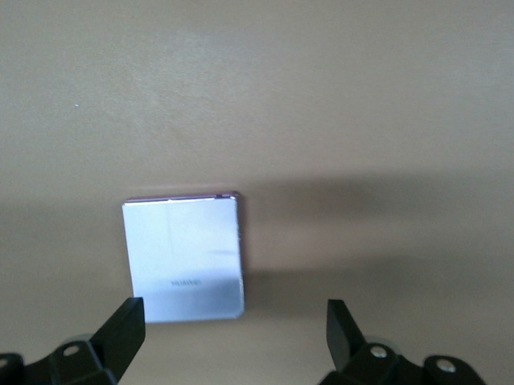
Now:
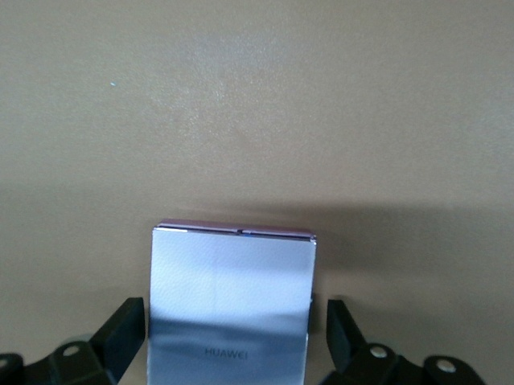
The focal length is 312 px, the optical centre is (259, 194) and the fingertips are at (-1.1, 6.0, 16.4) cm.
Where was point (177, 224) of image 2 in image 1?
[138, 199]
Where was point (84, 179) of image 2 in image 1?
[68, 177]
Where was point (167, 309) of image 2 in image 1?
[141, 258]
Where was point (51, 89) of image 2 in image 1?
[31, 114]
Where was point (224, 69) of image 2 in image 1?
[156, 84]
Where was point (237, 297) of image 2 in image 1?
[188, 244]
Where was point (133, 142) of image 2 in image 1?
[99, 146]
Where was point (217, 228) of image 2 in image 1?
[165, 198]
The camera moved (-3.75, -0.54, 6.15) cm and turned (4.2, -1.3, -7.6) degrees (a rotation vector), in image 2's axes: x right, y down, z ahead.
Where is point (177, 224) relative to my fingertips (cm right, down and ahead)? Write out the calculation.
Same point in image 1: (138, 199)
Lens distortion: small
Corrected for the turn = (138, 199) rotated by (-4.2, 1.3, 7.6) degrees = (145, 206)
Shift in x = 145 - 177 = -32 px
Pixels from centre = 145 - 259 = -114 px
Depth = (focal length × move right - pixels from centre × move ahead) / shift = (312 × (-3.75) - (-114) × 6.15) / (-32) = (-1170 - (-701.1)) / (-32) = -468.9 / (-32) = 14.7 cm
Right of the camera = (x - centre x) × depth / focal length = (177 - 259) × 14.7 / 312 = -3.9 cm
Down from the camera = (y - centre y) × depth / focal length = (224 - 194) × 14.7 / 312 = 1.4 cm
Offset = (right, down, depth) - fingertips = (-3.9, 1.4, 14.7) - (-1.1, 6.0, 16.4) = (-2.8, -4.6, -1.7) cm
If I closed now, would that point be between the fingertips? no
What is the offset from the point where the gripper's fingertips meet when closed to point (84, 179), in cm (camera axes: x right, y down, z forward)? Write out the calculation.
Same point in image 1: (68, 177)
Lens distortion: small
Corrected for the turn = (68, 177) rotated by (-4.2, 1.3, 7.6) degrees = (81, 176)
Shift in x = 81 - 84 = -3 px, too small to triangulate
Depth by eye ≈ 15.8 cm
Right of the camera ≈ -9.0 cm
Down from the camera ≈ -0.7 cm
Offset = (right, down, depth) - fingertips = (-9.0, -0.7, 15.8) - (-1.1, 6.0, 16.4) = (-7.9, -6.7, -0.6) cm
If I closed now, would that point be between the fingertips? no
